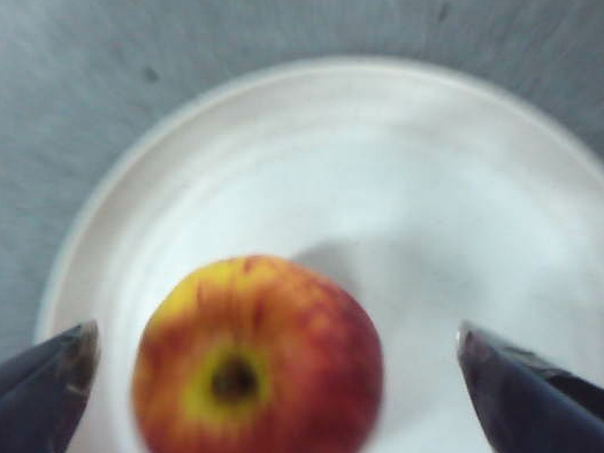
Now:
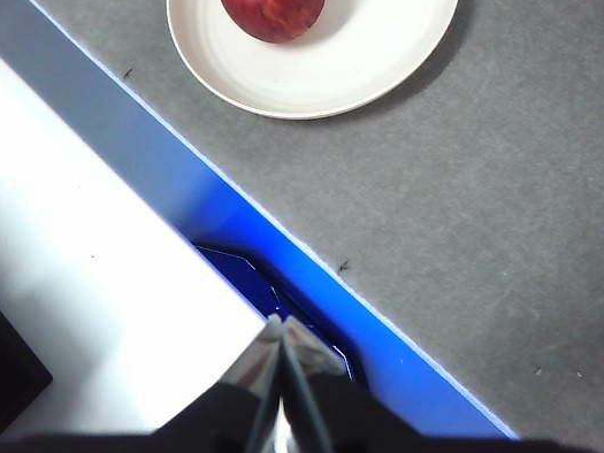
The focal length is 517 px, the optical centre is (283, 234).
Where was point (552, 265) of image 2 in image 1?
out of view
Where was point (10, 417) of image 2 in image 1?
out of view
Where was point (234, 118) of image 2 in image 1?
out of view
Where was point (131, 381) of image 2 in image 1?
out of view
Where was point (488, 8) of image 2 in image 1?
out of view
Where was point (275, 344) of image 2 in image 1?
on the gripper
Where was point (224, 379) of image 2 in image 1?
on the gripper
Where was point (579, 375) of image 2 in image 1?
out of view
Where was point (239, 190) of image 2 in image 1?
out of view
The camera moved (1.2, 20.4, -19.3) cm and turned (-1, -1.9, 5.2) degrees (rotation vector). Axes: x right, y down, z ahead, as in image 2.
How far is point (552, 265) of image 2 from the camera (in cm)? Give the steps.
In image 1: out of view, so can't triangulate
Estimated depth ~ 31.1 cm
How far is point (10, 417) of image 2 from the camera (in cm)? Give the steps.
In image 1: out of view, so can't triangulate
Estimated depth ~ 34.1 cm
